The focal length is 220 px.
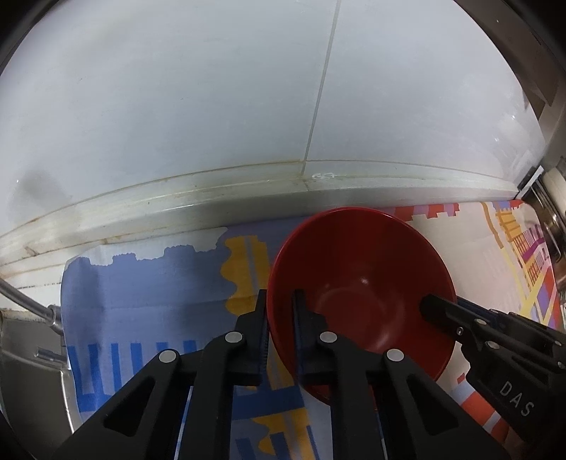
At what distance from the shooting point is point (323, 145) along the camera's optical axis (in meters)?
0.148

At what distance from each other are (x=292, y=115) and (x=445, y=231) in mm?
220

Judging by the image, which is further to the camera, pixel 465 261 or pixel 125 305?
pixel 465 261

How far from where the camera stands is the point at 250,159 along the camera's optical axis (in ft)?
0.471

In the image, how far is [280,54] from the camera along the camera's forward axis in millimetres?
85

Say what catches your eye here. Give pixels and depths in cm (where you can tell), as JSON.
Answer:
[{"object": "white tiled wall", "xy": [212, 124], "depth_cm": 11.3}, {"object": "patterned mat", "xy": [149, 283], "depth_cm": 14.1}, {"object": "red bowl", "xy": [361, 283], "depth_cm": 14.8}, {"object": "metal tap pipe", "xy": [25, 301]}]

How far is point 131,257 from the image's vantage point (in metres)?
0.144

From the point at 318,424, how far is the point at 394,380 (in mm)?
99

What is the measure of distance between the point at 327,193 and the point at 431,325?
0.420ft

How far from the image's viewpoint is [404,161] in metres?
0.178

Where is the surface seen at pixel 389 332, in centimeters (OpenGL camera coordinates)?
(7.6, -6.4, -12.9)

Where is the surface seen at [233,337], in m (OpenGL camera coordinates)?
(-0.017, -0.035, -0.072)

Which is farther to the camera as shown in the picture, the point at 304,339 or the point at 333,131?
the point at 333,131

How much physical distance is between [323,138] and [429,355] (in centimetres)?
15.8

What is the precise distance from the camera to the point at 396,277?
5.37 inches

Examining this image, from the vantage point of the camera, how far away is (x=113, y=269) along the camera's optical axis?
138mm

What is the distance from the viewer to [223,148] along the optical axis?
13.0 centimetres
